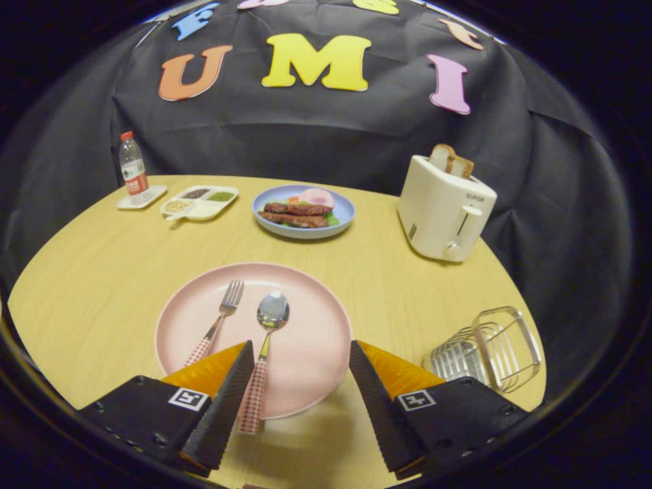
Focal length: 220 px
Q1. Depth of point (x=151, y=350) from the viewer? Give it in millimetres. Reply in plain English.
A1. From the viewpoint of this photo, point (x=151, y=350) is 154mm away.

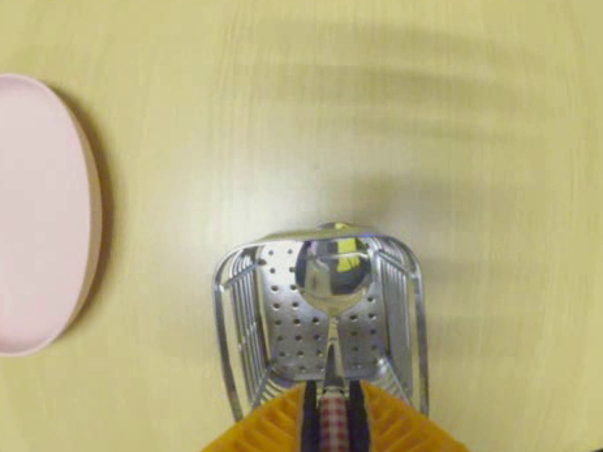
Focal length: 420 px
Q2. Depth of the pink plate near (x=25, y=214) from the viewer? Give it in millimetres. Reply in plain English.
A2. From the viewpoint of this photo, the pink plate near (x=25, y=214) is 255mm away.

